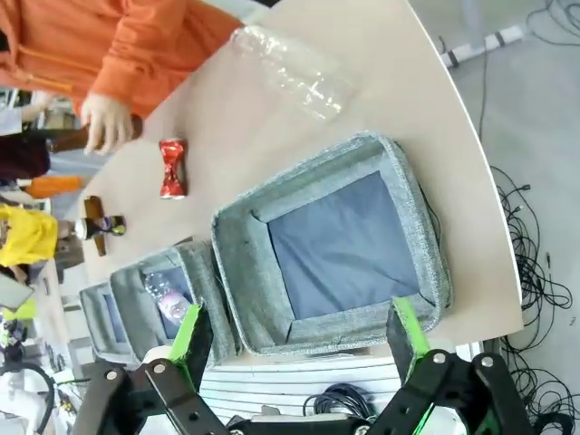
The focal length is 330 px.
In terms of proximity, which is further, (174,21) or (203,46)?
(203,46)

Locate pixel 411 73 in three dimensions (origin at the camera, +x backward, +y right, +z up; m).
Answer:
(-0.374, 0.158, 0.194)

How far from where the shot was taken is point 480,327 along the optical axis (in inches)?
13.24

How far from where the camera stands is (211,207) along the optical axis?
1.974 feet

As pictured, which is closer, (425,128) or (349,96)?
(425,128)

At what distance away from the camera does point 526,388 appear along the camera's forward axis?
3.139 ft

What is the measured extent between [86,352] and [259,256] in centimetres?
226.5

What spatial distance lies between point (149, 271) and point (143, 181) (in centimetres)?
22.0

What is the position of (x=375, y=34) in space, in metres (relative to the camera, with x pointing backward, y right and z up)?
(-0.398, 0.121, 0.265)

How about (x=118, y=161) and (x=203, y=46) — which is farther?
(x=118, y=161)

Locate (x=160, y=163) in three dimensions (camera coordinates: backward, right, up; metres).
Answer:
(-0.700, -0.294, 0.136)

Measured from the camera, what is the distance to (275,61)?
0.502 meters

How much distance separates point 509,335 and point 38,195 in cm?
314.2

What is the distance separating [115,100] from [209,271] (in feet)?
1.147

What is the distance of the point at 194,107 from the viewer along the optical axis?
62.6 cm

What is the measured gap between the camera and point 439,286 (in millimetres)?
305

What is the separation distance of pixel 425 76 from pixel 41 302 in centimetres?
296.4

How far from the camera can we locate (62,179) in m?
2.212

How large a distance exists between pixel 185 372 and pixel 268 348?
0.373m

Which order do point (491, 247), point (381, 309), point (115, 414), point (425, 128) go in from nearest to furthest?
point (115, 414) → point (491, 247) → point (425, 128) → point (381, 309)

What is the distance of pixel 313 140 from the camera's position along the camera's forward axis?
46.7cm

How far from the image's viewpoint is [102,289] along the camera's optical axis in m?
0.905

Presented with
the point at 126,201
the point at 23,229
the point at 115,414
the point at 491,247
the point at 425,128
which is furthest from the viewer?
the point at 23,229
